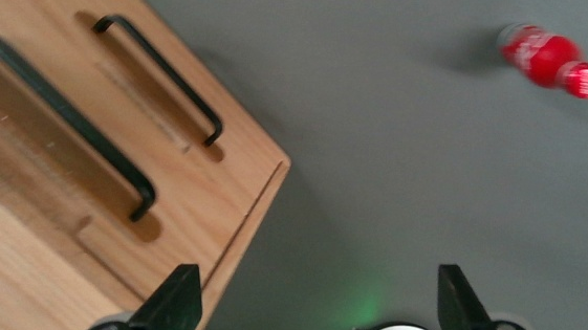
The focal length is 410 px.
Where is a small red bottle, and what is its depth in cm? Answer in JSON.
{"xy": [546, 57], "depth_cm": 37.4}
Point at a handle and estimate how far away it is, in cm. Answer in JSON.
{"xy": [103, 23], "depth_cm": 40.8}
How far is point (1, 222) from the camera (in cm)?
24.7
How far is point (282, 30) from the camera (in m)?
0.524
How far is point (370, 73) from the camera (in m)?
0.532
